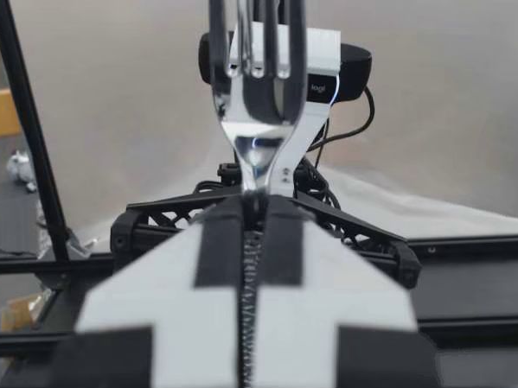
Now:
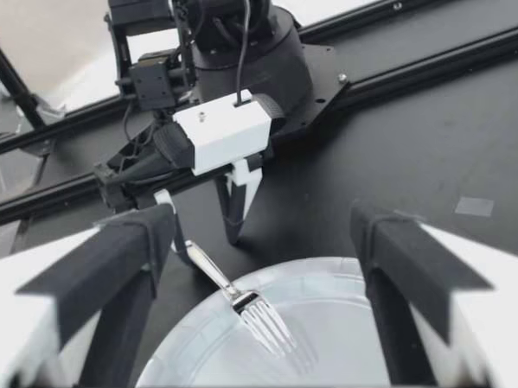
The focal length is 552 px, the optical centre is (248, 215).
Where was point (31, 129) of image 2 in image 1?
[54, 259]
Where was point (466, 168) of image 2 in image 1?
out of view
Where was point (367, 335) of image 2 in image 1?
out of view
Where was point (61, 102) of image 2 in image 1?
[89, 239]
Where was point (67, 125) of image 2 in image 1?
[89, 265]
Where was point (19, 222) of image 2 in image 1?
[12, 359]
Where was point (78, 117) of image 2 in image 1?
[103, 261]
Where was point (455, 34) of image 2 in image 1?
[483, 298]
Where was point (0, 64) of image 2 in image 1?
[49, 195]
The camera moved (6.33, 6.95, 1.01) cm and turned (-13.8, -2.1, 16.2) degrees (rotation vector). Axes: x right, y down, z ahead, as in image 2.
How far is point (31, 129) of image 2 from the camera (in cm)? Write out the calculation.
Match in image 1: (54, 259)
Lens distortion: small
With the camera's turn undone = (54, 259) rotated by (13.8, 2.1, -16.2) degrees = (78, 177)
Shift in y = 177 - 129 = 48 px
Pixels from centre = 177 - 215 = -38 px
Depth = (focal length * move down - pixels from centre * move ahead) / shift = (552 * 6.95 - (-38) * 1.01) / 48 = (3836.4 - (-38.38)) / 48 = 3874.78 / 48 = 80.7 cm
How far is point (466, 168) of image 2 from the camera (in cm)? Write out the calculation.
Match in image 1: out of view, so can't triangulate
Estimated depth: about 49.2 cm
